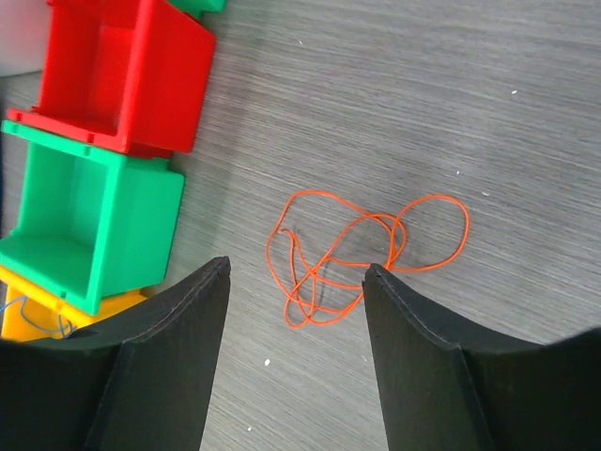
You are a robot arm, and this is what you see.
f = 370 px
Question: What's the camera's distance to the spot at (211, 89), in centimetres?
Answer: 31.3cm

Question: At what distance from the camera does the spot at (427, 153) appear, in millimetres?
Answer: 245mm

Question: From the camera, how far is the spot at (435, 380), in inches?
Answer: 2.8in

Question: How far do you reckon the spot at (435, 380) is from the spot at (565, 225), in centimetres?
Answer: 19.6cm

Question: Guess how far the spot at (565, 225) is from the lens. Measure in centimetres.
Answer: 21.5cm

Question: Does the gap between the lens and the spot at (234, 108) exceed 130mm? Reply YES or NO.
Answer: YES

